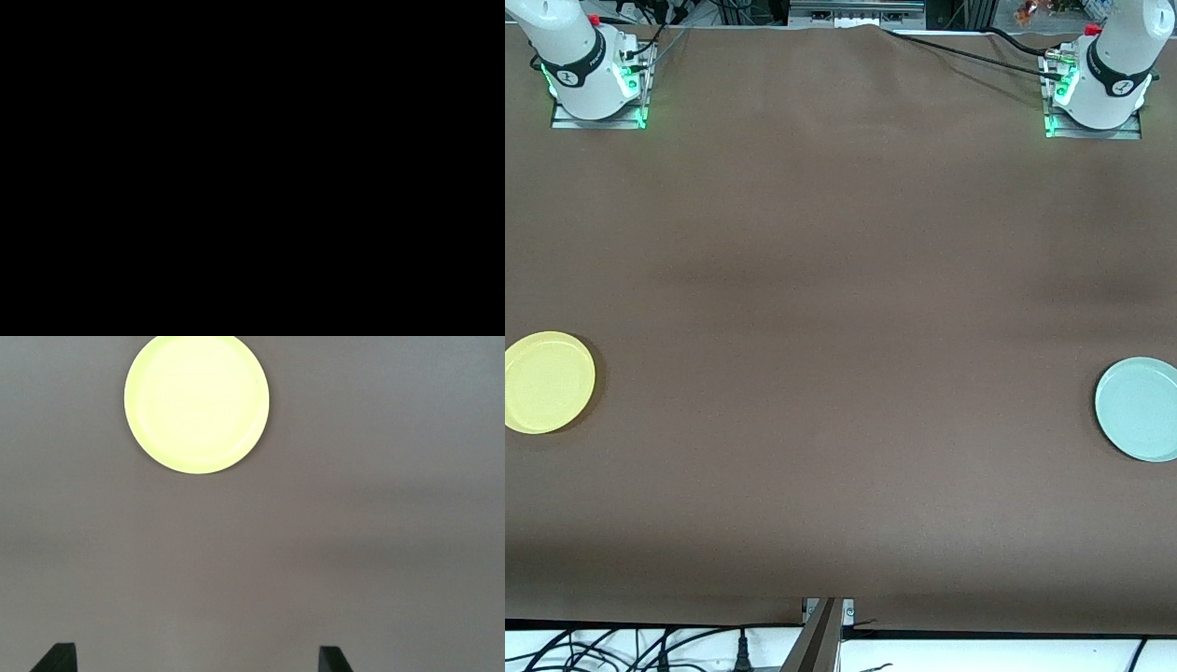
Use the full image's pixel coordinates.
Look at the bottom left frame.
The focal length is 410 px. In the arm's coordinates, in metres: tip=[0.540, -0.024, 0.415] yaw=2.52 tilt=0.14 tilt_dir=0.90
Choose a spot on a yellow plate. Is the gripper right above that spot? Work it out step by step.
Yellow plate: at (195, 398)
Spot straight below the gripper: (220, 474)
Error right in the picture: about -0.030 m
Error up in the picture: about 0.103 m
Picture right, in the arm's axes = (cos(yaw), sin(yaw)) = (cos(2.52), sin(2.52)) = (-0.813, 0.582)
Picture up, in the arm's axes = (-sin(yaw), cos(yaw)) = (-0.582, -0.813)
Move = error right * picture right + error up * picture up = -0.030 * (-0.813, 0.582) + 0.103 * (-0.582, -0.813) = (-0.036, -0.101) m
Target = tip + move = (0.540, -0.024) + (-0.036, -0.101) = (0.504, -0.125) m
Length of the move = sqrt((-0.036)^2 + (-0.101)^2) = 0.107 m
Lined up (within 0.02 m)? 0.107 >= 0.02, so no
